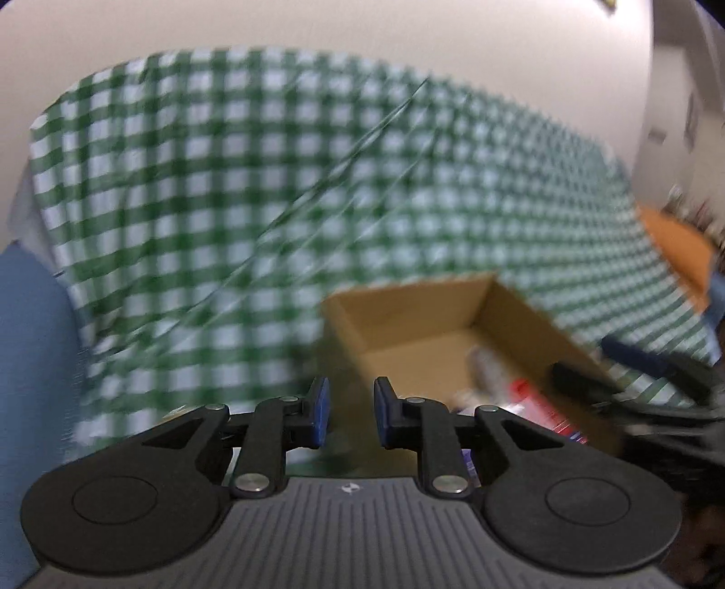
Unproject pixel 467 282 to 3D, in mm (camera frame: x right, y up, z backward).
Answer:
(162, 29, -459)

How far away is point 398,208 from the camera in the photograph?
0.599 meters

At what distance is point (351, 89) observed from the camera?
0.522 m

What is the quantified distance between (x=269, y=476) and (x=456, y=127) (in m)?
0.739

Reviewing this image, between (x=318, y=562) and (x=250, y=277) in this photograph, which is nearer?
(x=318, y=562)

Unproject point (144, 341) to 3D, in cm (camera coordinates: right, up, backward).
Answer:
(-29.1, -5.4, -40.0)

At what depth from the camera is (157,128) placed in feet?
1.306

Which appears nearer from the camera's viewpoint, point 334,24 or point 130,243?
point 130,243

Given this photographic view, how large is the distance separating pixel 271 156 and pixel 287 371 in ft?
1.116

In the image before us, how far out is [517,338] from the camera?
1.478ft

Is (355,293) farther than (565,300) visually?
No

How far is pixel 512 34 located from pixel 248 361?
1.138 m

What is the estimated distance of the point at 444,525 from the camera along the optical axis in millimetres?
47

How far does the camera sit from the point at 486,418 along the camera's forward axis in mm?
86

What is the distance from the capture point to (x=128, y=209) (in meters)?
0.400

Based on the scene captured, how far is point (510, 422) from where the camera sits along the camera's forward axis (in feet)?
0.275

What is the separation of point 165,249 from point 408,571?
0.532 m

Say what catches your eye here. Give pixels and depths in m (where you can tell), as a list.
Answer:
- green checked cloth [227, 204]: 0.493 m
- blue cushion [32, 363]
- open cardboard box [422, 313]: 0.457 m
- orange cushion [671, 245]
